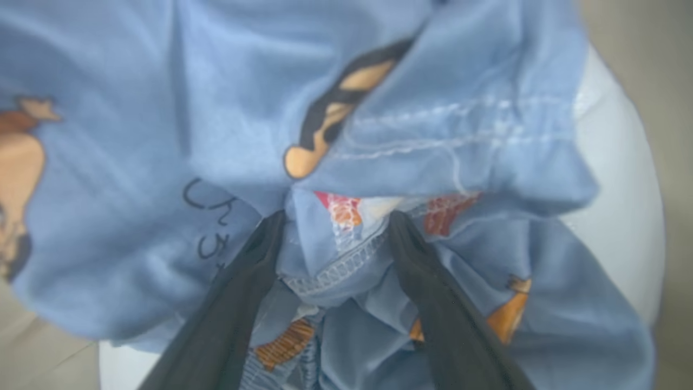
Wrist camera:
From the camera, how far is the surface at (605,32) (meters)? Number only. 0.186
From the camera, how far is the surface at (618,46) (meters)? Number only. 0.186
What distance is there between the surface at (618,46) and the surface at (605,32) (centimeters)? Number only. 1.4
